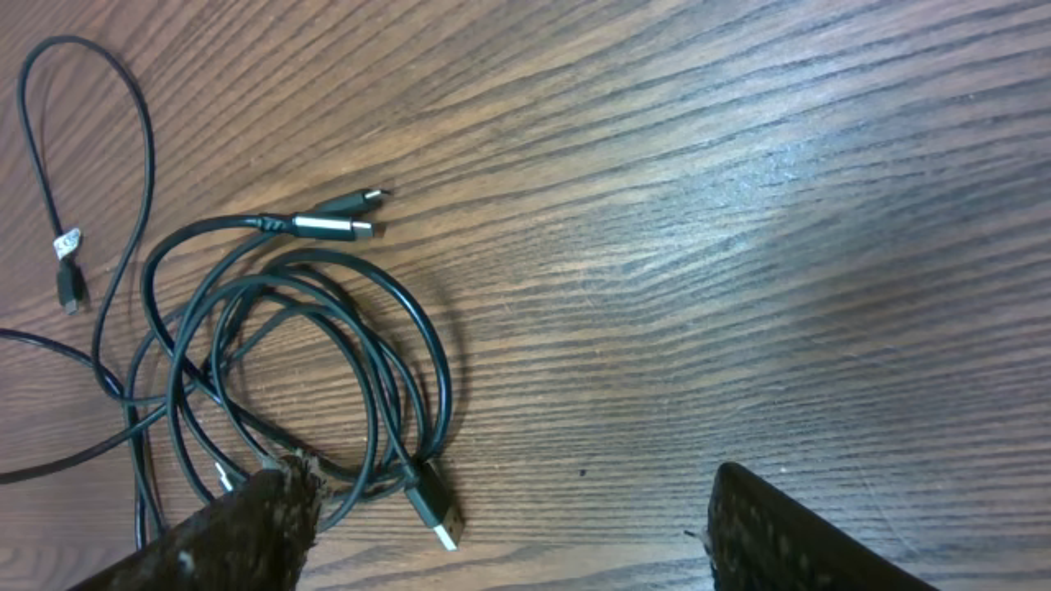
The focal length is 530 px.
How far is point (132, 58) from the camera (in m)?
0.267
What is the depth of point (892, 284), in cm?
13.6
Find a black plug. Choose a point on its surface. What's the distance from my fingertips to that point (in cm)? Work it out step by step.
Where the fingertips would meet: pixel (520, 488), depth ≈ 9.5 cm
Black plug: pixel (71, 281), depth ≈ 30.4 cm
Forward = object depth - fingertip depth = 30.4 - 9.5 = 20.9 cm
Right of the fingertips ≈ -25.9 cm
Down from the fingertips ≈ -4.1 cm
Total distance = √(forward² + right² + down²) = √(20.9² + (-25.9)² + (-4.1)²) = 33.5 cm
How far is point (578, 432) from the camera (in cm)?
18.0
